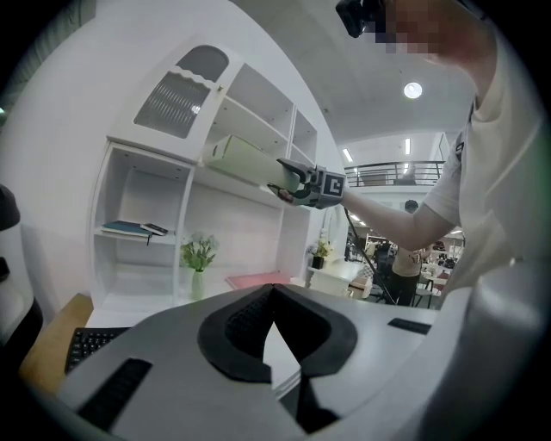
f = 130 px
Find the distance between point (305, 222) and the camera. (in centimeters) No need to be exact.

around 85 cm

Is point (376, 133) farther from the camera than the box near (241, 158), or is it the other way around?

point (376, 133)

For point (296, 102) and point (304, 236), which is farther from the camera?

point (296, 102)

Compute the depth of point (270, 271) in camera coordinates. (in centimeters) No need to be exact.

around 95 cm

